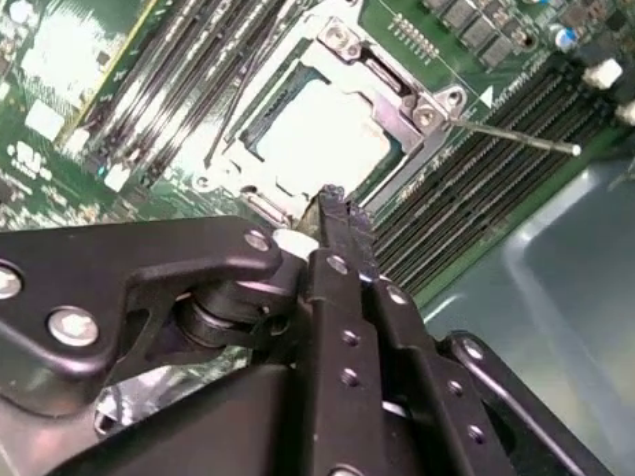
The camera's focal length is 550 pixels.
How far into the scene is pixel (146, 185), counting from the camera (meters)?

0.234 m

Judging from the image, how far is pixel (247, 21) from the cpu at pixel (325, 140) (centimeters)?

5.3 cm

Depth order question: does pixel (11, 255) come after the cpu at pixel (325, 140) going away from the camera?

no

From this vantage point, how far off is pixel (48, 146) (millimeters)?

228 mm

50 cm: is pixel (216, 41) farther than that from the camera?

no

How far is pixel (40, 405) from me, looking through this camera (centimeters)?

6.5 cm

